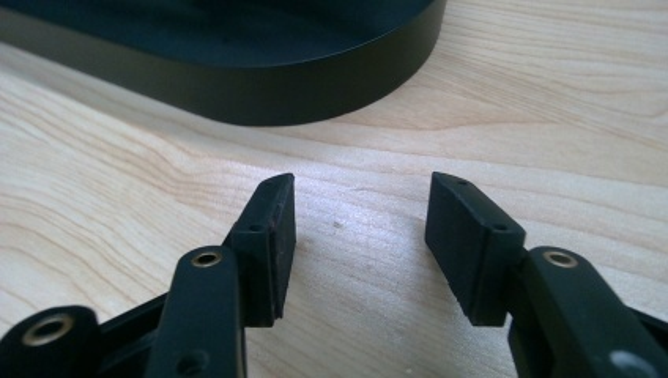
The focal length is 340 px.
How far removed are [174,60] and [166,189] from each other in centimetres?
4.5

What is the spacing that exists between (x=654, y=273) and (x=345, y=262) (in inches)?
3.60

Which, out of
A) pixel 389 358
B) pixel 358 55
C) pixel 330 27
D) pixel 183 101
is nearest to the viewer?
pixel 389 358

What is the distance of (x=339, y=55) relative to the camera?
0.111 metres

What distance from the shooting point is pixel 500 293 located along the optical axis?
7.2 centimetres

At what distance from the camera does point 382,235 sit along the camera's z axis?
0.111 metres

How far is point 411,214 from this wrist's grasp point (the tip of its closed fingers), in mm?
17

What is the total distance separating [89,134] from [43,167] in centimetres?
2.0

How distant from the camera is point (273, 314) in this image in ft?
0.243

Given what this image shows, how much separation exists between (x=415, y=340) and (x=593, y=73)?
5.27 inches

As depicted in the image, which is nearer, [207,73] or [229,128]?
[207,73]

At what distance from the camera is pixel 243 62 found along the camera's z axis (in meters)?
0.155

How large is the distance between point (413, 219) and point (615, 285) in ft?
0.198

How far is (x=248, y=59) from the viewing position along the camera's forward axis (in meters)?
0.156

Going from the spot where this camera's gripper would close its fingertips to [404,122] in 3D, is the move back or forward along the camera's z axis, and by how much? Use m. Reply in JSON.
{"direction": "forward", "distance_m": 0.021}

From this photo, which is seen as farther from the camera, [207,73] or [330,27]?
[330,27]

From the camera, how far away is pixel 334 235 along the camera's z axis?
112 millimetres

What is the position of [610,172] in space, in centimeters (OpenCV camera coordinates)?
(9.7, -0.6, 11.8)

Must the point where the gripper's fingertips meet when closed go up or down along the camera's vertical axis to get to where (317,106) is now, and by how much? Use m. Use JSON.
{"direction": "up", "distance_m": 0.040}

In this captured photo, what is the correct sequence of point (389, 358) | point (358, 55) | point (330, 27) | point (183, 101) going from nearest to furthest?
point (389, 358) < point (358, 55) < point (183, 101) < point (330, 27)

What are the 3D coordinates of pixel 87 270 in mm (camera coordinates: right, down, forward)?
(-80, 26, 110)

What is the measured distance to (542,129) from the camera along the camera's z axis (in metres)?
0.128

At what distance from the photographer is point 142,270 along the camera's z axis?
0.109 metres

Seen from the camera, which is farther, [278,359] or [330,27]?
[330,27]

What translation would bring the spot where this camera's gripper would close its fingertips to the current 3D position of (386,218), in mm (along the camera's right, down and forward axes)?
(9, 1, 2)

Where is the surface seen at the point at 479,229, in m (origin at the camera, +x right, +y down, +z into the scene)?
(0.030, 0.008, 0.070)

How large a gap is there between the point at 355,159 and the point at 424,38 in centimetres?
5.6
